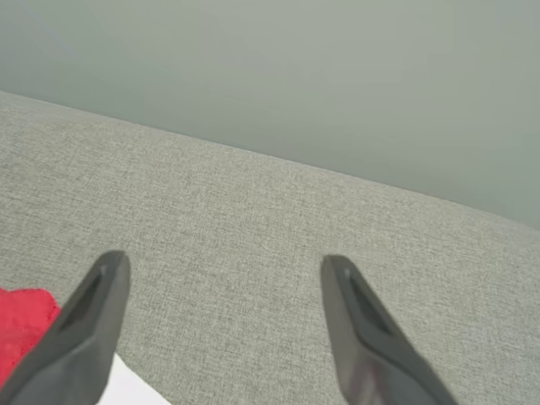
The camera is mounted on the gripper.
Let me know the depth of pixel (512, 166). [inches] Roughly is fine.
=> 19 inches.
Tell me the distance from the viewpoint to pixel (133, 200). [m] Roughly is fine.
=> 0.28 meters.
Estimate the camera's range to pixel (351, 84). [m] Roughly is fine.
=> 0.47 meters.
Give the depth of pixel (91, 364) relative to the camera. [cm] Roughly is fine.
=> 8 centimeters.
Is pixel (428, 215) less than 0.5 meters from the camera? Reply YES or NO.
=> YES.
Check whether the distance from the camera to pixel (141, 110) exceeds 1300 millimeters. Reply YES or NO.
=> NO.
